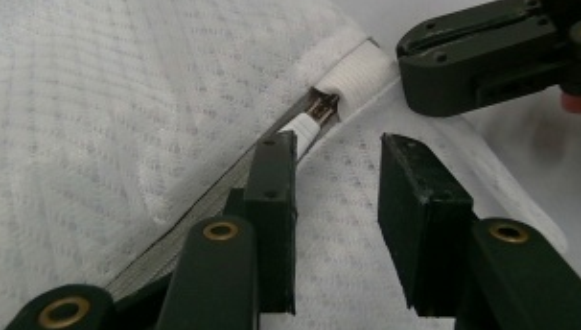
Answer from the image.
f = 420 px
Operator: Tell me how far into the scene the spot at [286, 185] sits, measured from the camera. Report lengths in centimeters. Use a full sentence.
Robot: The spot at [286, 185] has a depth from the camera of 8.2 centimeters.
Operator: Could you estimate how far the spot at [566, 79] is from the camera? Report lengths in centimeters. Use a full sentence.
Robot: Judging by eye, the spot at [566, 79] is 11.8 centimeters from the camera.
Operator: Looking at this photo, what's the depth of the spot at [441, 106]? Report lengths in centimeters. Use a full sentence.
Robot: The spot at [441, 106] has a depth from the camera of 13.1 centimeters.
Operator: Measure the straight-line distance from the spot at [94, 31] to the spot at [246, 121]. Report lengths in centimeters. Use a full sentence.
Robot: As the crow flies, the spot at [94, 31] to the spot at [246, 121] is 6.4 centimeters.
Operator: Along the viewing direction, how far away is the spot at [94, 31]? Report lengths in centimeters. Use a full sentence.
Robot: Relative to the camera, the spot at [94, 31] sits at a depth of 14.0 centimeters.
